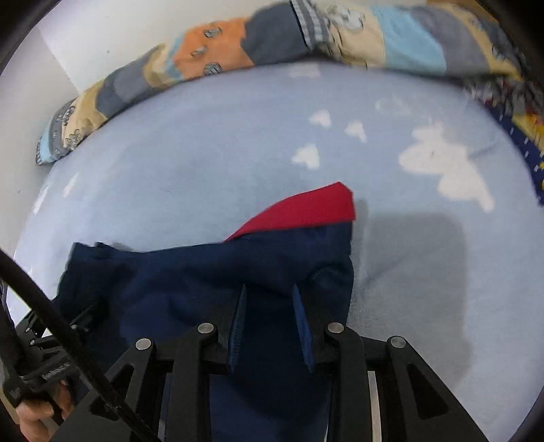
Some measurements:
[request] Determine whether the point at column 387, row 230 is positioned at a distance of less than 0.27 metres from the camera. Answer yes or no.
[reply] yes
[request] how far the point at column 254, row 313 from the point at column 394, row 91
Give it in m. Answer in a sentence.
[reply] The distance is about 0.319 metres.
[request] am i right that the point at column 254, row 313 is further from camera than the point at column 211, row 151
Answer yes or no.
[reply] no
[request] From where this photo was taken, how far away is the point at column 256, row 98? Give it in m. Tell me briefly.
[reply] Roughly 0.241 metres.
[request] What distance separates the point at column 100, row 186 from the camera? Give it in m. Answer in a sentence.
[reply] That's 0.232 metres.
